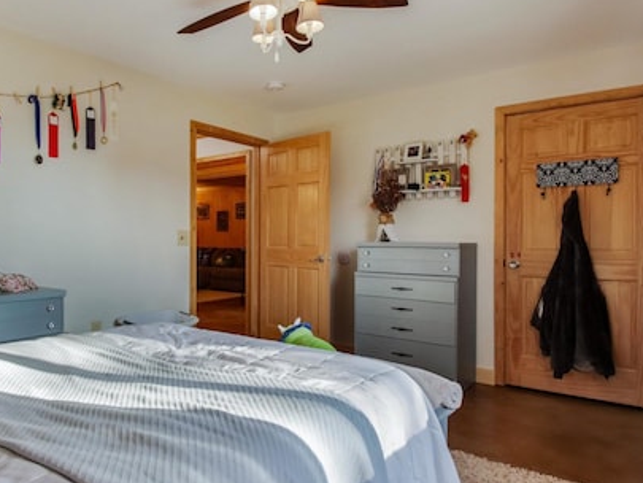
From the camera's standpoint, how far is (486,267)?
3857 millimetres

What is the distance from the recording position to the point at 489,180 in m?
3.84

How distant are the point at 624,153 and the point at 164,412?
11.2ft

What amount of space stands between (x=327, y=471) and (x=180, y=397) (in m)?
0.38

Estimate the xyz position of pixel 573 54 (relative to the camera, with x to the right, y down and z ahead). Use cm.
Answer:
(168, -125, 350)

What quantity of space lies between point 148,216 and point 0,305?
4.57ft

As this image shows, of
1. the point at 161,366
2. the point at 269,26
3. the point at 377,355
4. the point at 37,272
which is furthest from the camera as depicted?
the point at 377,355

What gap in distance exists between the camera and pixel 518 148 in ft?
12.3

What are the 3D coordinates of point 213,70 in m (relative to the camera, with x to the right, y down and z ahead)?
(-0.80, -1.26, 3.57)

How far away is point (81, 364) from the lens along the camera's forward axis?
1456 mm

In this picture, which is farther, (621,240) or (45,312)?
(621,240)

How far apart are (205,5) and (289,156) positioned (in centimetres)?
201

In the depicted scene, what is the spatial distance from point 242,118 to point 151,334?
2999 millimetres

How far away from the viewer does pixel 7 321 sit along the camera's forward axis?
2.38m

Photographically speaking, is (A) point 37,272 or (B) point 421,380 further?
(A) point 37,272

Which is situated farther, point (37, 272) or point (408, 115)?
point (408, 115)

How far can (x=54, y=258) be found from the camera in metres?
3.00

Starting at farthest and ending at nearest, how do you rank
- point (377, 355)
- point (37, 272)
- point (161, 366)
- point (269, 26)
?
point (377, 355) > point (37, 272) > point (269, 26) > point (161, 366)

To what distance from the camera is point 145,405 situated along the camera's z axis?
1.09m

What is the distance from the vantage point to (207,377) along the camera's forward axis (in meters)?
1.32

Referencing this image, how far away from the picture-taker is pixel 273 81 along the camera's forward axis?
3.86 metres

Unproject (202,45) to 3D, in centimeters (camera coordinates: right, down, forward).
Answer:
(-77, -126, 310)

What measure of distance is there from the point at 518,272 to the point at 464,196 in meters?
0.68
